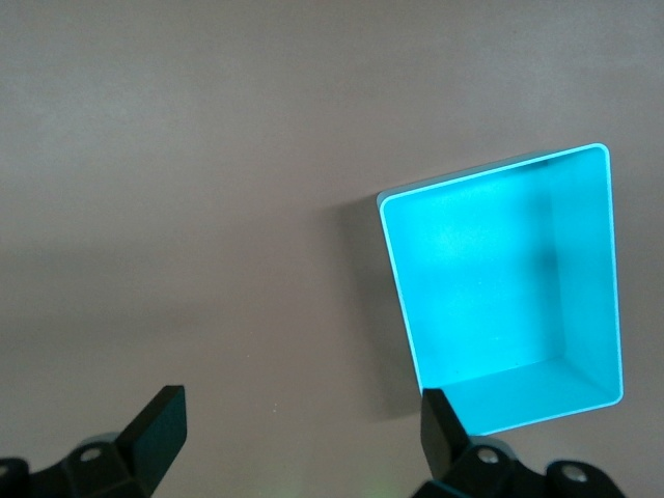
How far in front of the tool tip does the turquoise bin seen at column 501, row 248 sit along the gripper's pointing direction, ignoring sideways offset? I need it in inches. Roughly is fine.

Approximately 15 in

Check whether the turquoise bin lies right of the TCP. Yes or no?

Yes

